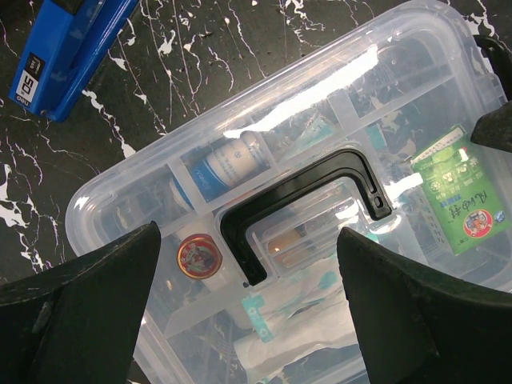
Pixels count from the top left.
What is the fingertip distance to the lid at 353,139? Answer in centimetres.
roughly 6.7 centimetres
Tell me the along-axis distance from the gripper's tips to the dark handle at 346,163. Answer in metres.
roughly 0.025 metres
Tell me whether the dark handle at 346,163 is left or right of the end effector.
right
